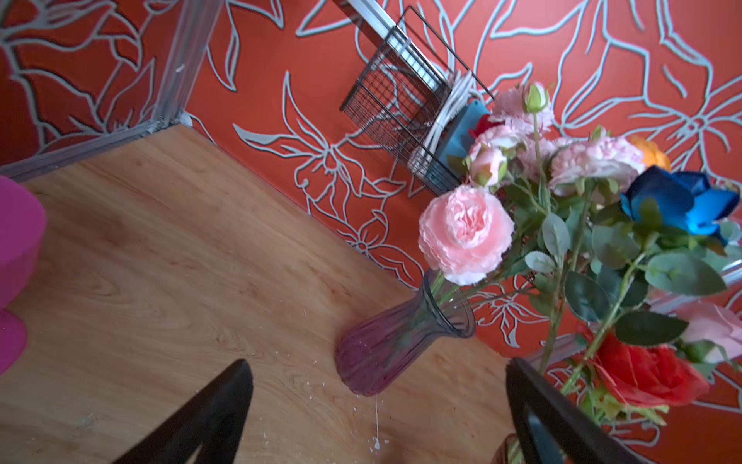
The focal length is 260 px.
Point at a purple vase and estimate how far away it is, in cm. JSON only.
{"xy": [380, 347], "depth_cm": 39.0}
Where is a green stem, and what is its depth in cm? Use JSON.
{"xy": [627, 281], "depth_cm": 21.4}
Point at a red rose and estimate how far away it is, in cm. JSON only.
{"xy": [647, 377], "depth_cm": 19.2}
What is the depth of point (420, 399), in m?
0.512
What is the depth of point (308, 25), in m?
0.465
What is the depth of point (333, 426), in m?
0.375
